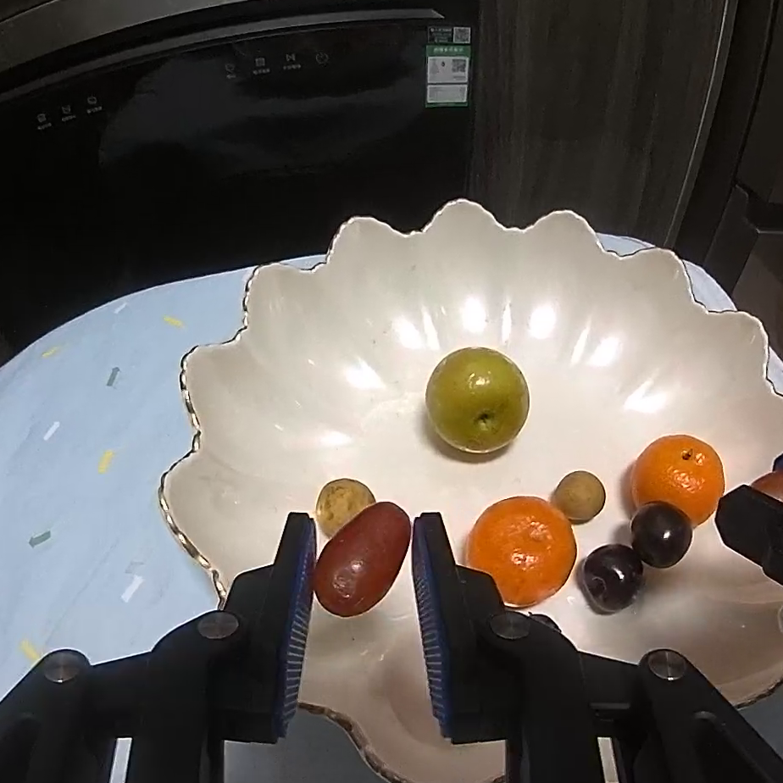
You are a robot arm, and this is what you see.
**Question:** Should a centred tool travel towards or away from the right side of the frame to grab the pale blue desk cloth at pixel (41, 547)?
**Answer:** away from

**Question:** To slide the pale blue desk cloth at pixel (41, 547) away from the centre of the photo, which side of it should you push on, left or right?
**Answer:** right

